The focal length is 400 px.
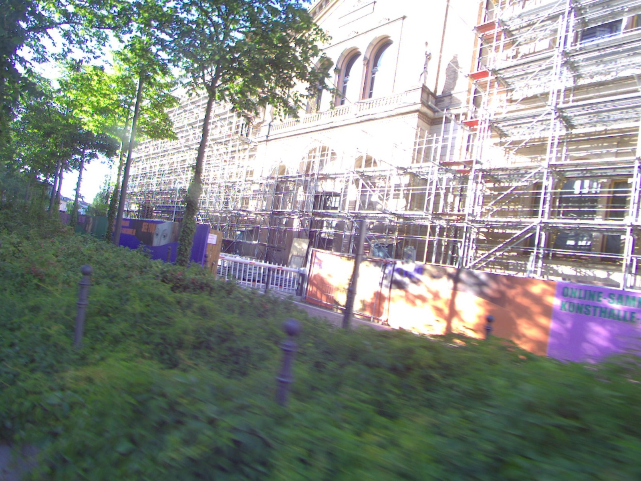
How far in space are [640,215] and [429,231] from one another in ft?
23.4

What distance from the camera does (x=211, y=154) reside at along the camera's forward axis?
118 feet

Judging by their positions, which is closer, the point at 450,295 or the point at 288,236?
the point at 450,295

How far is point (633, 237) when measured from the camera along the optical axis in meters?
13.3

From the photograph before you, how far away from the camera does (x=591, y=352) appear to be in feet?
29.9

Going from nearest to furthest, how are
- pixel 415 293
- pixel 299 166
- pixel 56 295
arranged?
pixel 56 295
pixel 415 293
pixel 299 166

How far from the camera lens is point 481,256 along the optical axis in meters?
18.6

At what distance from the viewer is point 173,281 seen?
6599 millimetres

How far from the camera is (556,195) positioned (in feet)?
56.2

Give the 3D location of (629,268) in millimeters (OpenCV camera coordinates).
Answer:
(9858, 867, 13265)

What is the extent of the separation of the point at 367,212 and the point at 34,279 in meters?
14.8

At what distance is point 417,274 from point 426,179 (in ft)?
28.0

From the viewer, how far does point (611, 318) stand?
8988 millimetres

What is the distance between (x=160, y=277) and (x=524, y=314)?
8608 mm

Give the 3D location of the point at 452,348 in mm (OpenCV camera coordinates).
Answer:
(3366, 2662, 10325)

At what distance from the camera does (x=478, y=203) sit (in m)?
15.8

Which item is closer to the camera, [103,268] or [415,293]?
[103,268]

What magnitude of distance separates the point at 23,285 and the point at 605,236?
60.2 feet

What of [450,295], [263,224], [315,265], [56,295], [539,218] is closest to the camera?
[56,295]

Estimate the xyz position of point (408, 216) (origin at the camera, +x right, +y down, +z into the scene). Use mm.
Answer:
(3936, -1032, 18250)

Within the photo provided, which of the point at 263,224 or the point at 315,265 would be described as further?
the point at 263,224

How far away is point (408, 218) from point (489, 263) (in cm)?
406

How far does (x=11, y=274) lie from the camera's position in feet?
18.0
